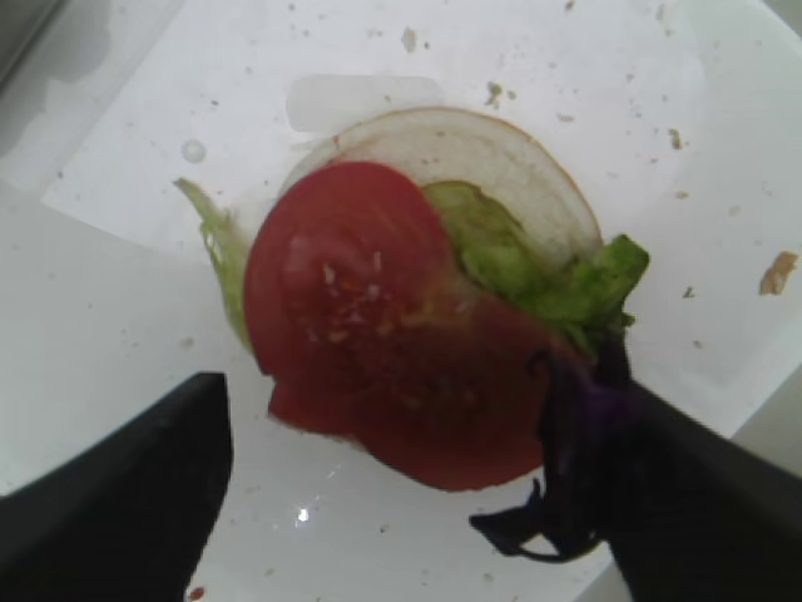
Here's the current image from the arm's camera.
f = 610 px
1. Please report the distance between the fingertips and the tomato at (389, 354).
2.0 cm.
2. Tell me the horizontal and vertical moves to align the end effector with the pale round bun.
Right: 0.7 cm, up: 4.5 cm.
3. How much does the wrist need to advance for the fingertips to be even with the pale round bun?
4.3 cm.
